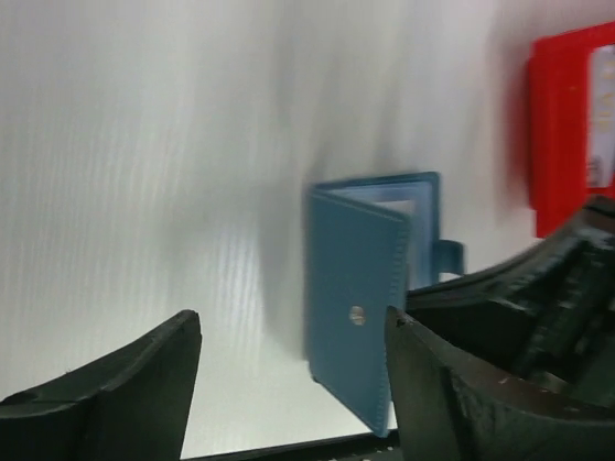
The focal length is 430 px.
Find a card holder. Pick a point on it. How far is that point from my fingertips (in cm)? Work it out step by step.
Where the fingertips would meet: pixel (290, 320), depth ≈ 14.9 cm
Card holder: pixel (376, 248), depth ≈ 18.0 cm
Ahead = object depth - fingertip depth = 18.0 - 14.9 = 3.1 cm
Right of the fingertips ≈ 3.6 cm
Down from the fingertips ≈ -2.6 cm
Straight-line distance = sqrt(ahead^2 + right^2 + down^2) = sqrt(3.1^2 + 3.6^2 + (-2.6)^2) = 5.4 cm
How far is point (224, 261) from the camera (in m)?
0.22
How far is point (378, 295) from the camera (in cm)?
18.2
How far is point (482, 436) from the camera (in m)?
0.07
